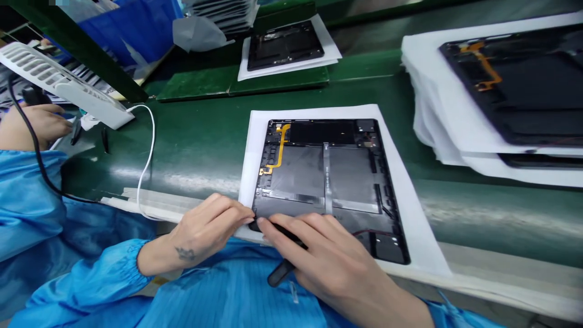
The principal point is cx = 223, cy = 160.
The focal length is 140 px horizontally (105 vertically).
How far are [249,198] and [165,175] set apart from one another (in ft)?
0.550

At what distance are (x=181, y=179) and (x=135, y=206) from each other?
0.328 ft

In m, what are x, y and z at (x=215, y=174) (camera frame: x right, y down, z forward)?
(-0.014, 0.032, 0.244)

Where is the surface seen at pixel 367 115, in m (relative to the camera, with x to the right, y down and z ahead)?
(0.222, -0.092, 0.222)

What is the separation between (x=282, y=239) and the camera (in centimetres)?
14.0

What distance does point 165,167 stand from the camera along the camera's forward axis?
28.4 centimetres

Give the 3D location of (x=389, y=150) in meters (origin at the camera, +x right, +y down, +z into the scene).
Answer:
(0.222, -0.019, 0.192)

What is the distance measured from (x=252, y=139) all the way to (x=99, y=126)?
1.523 ft

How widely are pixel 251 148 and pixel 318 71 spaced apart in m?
0.253

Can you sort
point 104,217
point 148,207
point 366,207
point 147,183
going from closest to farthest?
point 366,207
point 148,207
point 147,183
point 104,217

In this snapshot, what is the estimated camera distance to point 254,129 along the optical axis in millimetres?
265

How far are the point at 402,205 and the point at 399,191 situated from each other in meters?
0.021

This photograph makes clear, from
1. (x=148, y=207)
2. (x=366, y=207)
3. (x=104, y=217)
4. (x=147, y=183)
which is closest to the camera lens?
(x=366, y=207)

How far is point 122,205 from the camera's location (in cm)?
26.1

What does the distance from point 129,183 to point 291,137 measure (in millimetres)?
326

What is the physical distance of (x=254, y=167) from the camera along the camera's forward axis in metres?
0.226

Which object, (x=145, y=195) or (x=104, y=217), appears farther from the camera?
(x=104, y=217)

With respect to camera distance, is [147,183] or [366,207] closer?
[366,207]

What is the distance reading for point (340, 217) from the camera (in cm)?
17.2

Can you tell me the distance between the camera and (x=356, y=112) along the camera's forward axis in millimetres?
228

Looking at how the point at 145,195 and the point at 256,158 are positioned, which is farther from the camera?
the point at 145,195

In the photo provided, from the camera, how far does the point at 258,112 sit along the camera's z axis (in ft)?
0.909

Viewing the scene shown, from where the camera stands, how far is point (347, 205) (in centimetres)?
17.6
